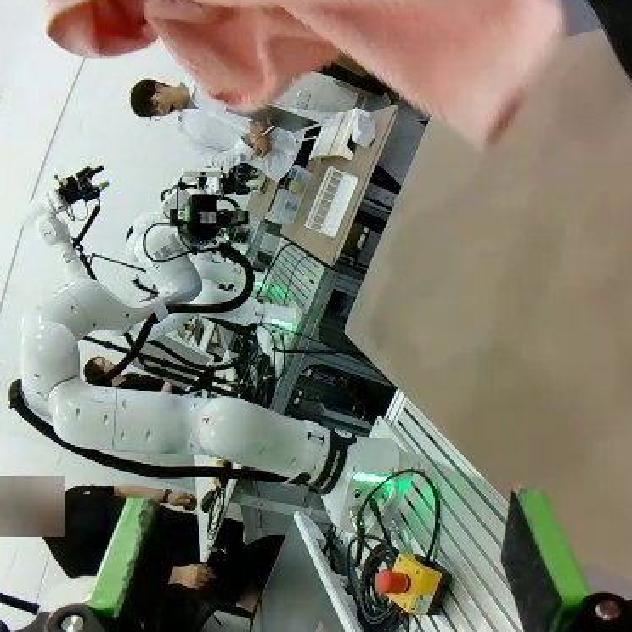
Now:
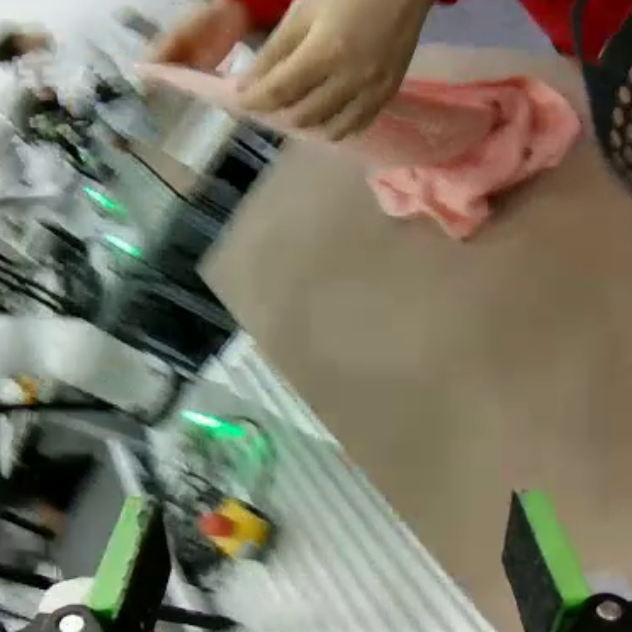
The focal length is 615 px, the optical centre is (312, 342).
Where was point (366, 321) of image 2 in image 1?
[496, 346]
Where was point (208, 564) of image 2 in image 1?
[393, 625]
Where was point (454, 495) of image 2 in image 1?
[600, 510]
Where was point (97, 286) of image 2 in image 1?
[269, 368]
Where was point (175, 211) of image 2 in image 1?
[326, 281]
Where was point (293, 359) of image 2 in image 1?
[435, 400]
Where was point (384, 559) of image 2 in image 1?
hidden
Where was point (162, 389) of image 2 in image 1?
[322, 453]
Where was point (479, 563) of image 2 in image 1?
out of view
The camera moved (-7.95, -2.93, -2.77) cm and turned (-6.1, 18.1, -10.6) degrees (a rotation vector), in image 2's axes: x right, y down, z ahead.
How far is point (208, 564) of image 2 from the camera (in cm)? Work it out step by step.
Same point in image 1: (393, 625)
Lens distortion: too large to triangulate
Depth by eye ≈ 105.7 cm
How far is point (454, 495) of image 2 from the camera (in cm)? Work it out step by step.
Same point in image 1: (600, 510)
Lens distortion: too large to triangulate
Depth by eye ≈ 59.4 cm
